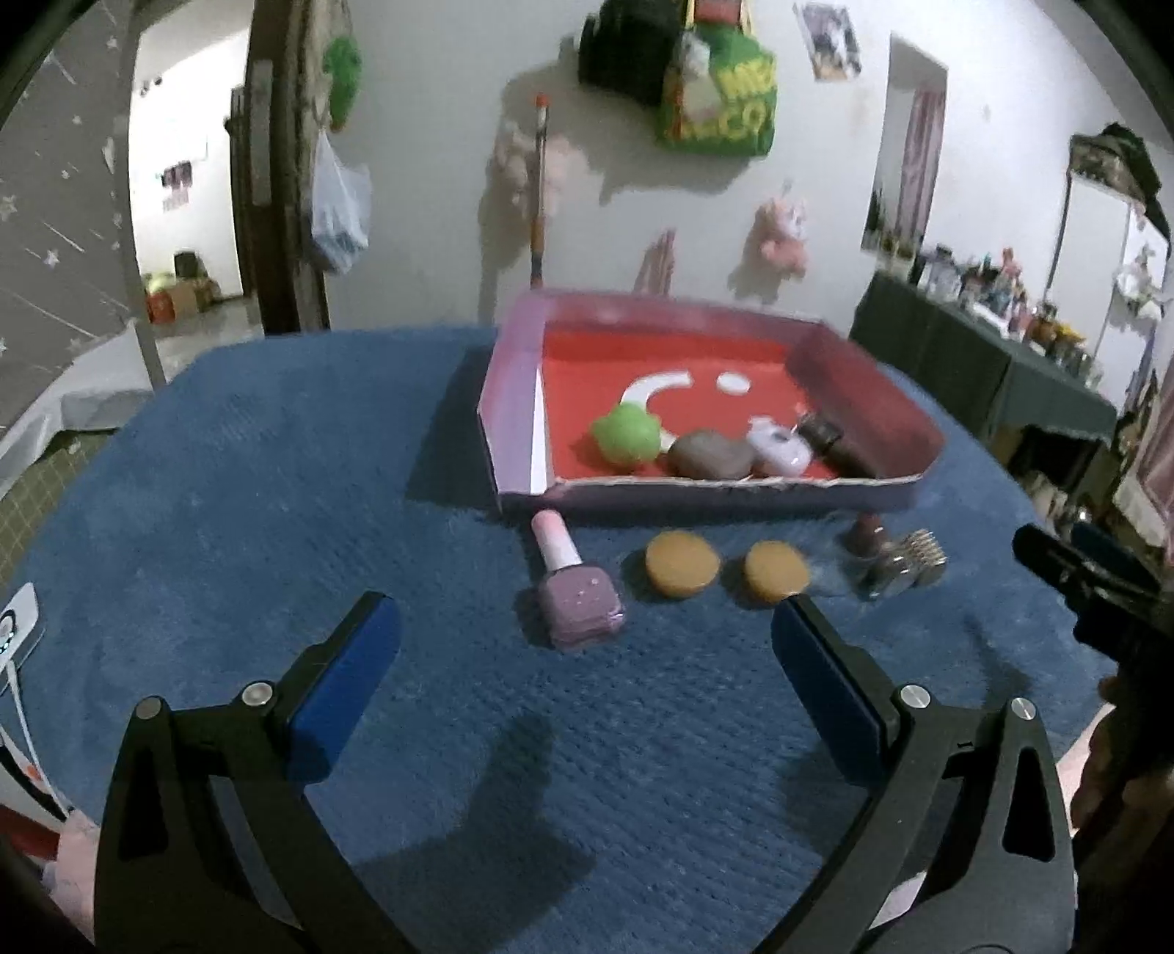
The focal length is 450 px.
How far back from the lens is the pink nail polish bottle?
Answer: 7.8 inches
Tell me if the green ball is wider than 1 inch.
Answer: Yes
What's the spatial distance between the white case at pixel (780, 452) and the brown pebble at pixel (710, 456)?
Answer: 2.1 inches
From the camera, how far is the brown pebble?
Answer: 11.1 inches
